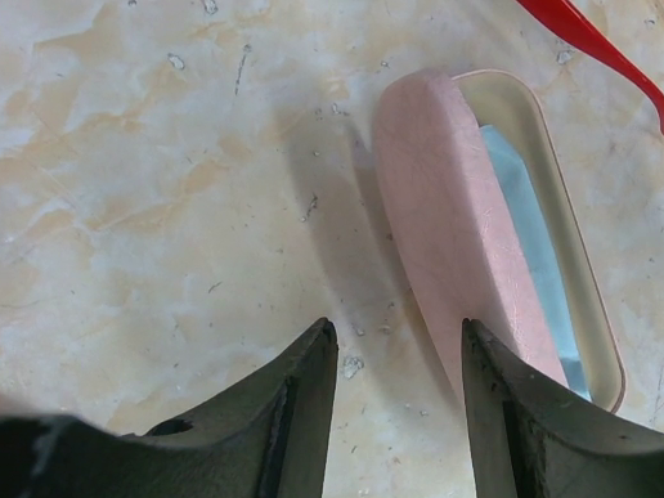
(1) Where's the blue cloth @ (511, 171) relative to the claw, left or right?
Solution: From what I can see, right.
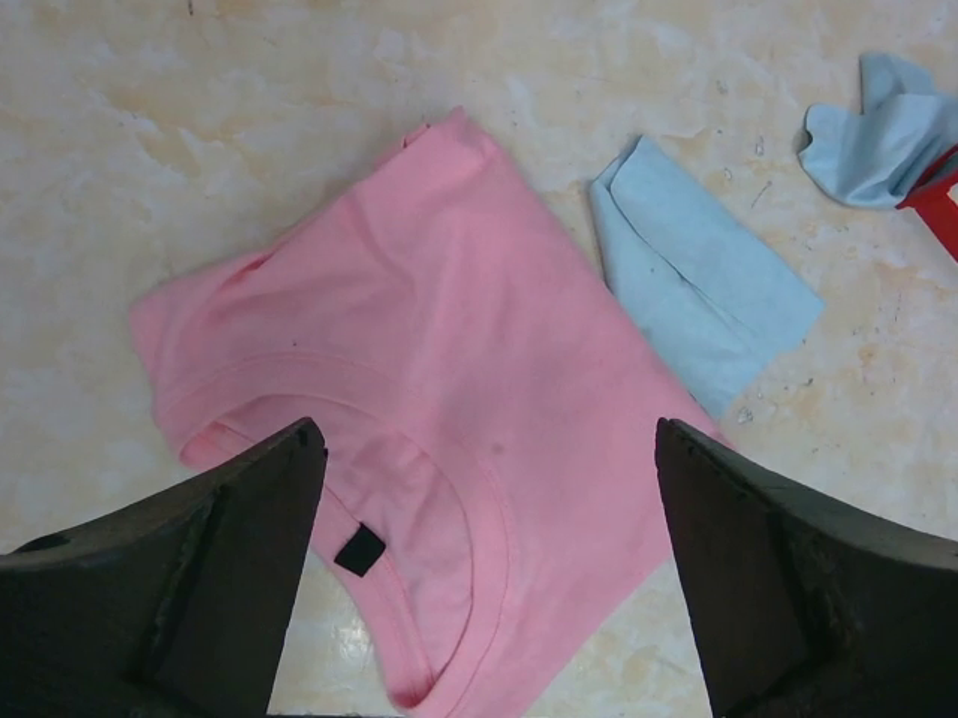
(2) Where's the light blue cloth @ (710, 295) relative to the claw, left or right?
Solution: From what I can see, right.
